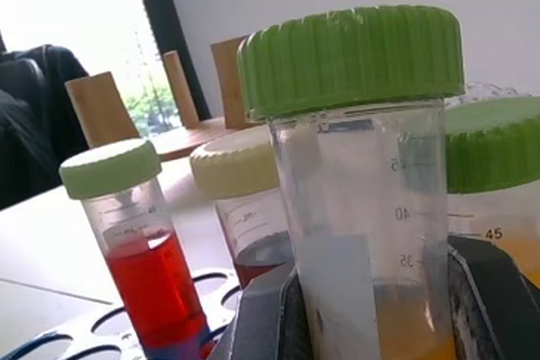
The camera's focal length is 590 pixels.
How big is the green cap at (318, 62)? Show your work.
True size: about 3.1 cm
Endpoints: (241, 72), (461, 44)
Size in the image = sqrt((461 - 241)^2 + (72 - 44)^2) = 222 px
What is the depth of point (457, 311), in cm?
8.9
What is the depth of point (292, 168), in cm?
8.4
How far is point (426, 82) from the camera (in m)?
0.077
